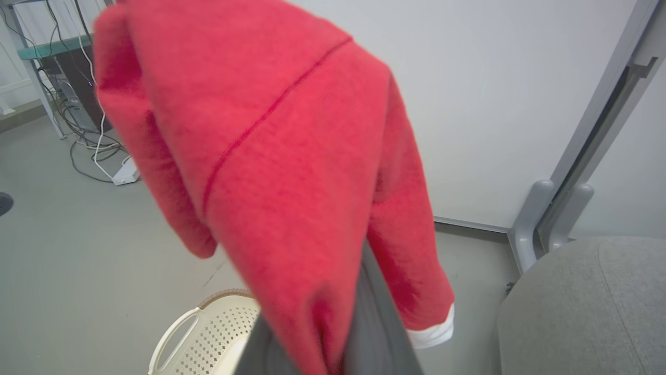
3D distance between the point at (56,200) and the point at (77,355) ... 79.5 cm
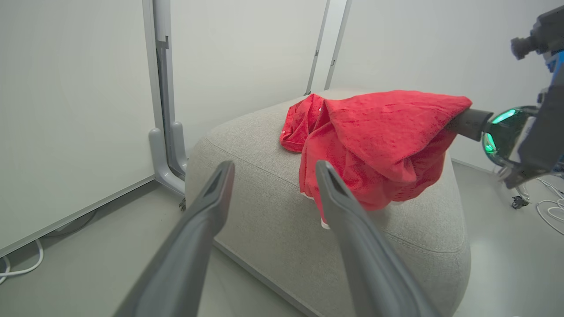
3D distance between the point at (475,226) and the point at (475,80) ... 70.5 cm
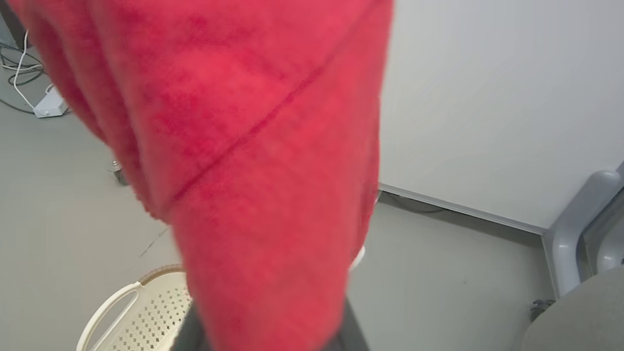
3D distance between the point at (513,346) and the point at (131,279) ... 69.8 cm
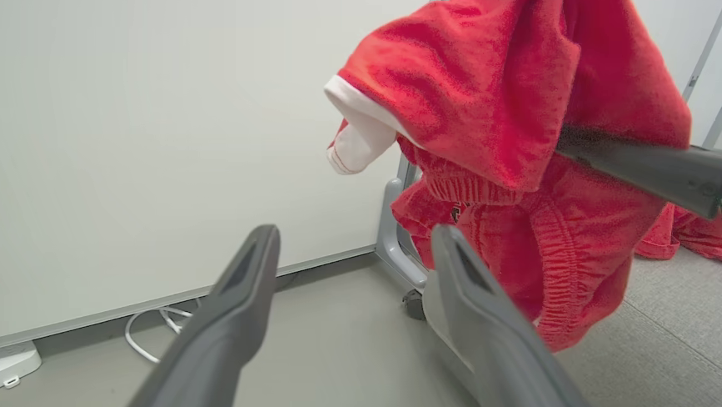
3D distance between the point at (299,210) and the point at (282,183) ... 7.1 cm
